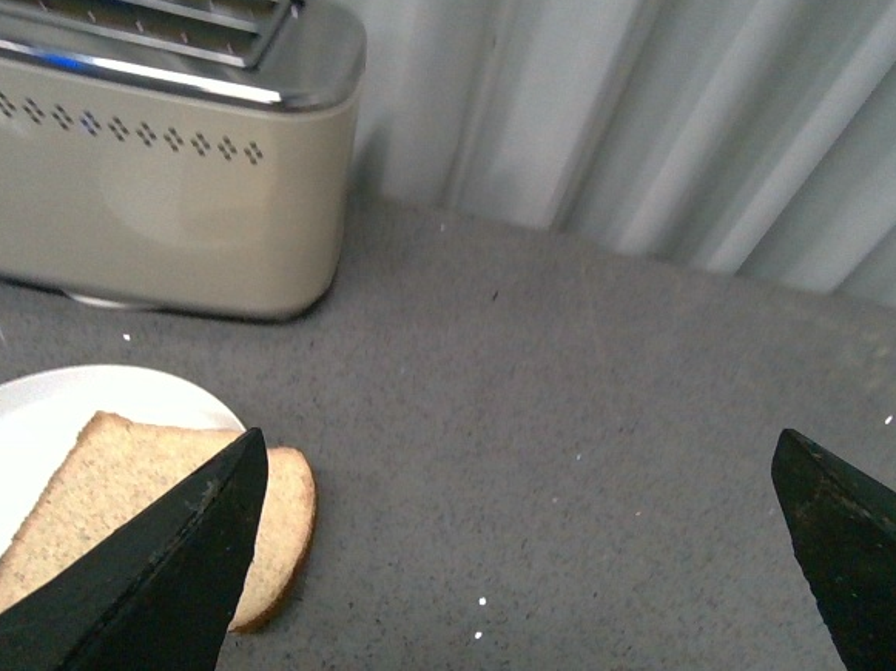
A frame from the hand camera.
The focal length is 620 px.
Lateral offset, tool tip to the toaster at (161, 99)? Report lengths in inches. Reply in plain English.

The left/right gap between the gripper fingers and the toaster at (161, 99) measures 6.1 inches left.

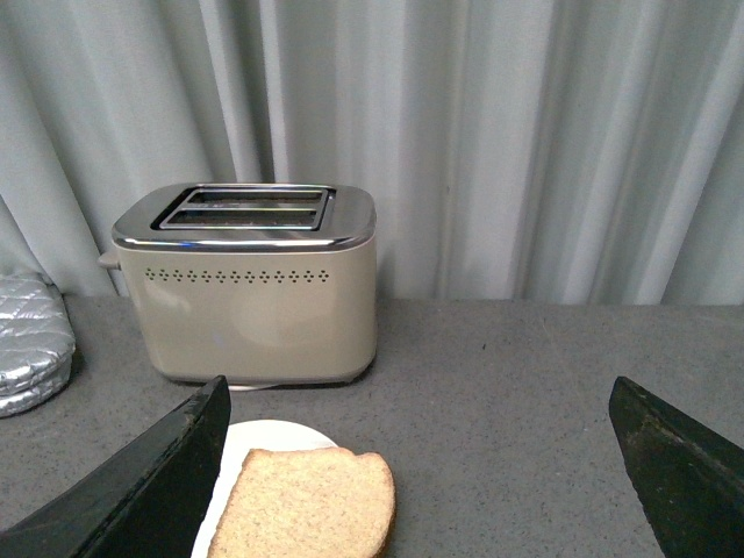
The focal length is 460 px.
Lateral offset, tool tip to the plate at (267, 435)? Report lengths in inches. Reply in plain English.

The left/right gap between the gripper fingers and the plate at (267, 435) measures 4.2 inches left.

